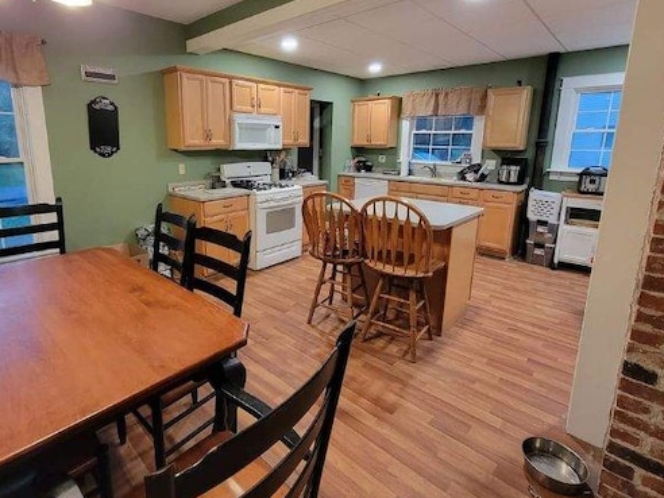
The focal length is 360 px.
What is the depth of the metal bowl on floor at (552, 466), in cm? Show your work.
Edge pixels: (521, 452), (591, 487)
Actual size ~ 35.0 cm
Size in pixels = sqrt((591 - 521)**2 + (487 - 452)**2) = 78 px
Distance = focal length * actual size / size in pixels = 360 * 35.0 / 78 = 161.5 cm
